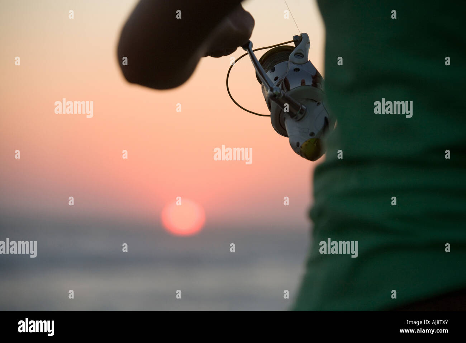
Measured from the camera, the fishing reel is 64.2 centimeters away.
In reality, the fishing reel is 8.2 centimeters wide.
